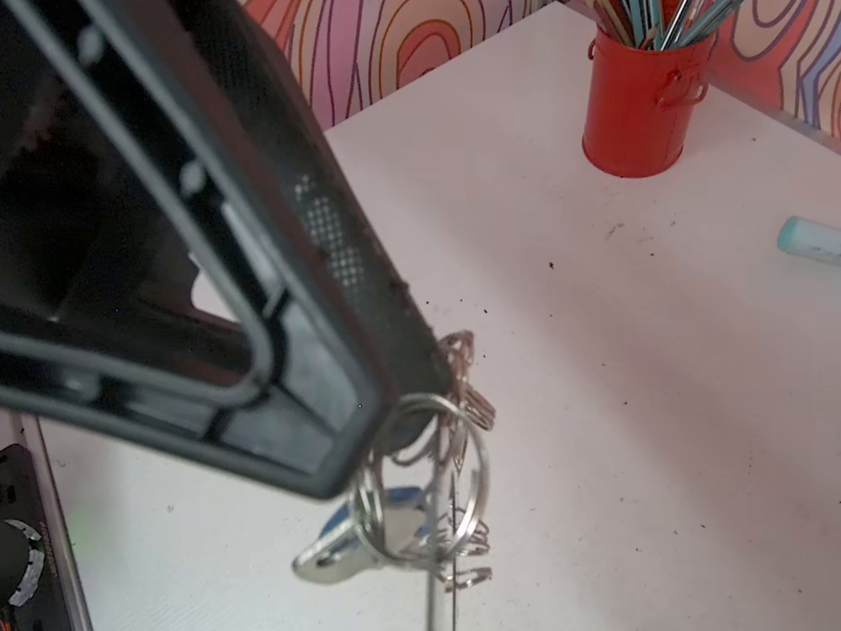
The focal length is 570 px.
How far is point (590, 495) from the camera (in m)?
0.38
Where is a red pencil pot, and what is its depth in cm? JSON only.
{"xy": [649, 87], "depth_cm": 45.7}
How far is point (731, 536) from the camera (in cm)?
35.5
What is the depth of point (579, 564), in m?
0.36
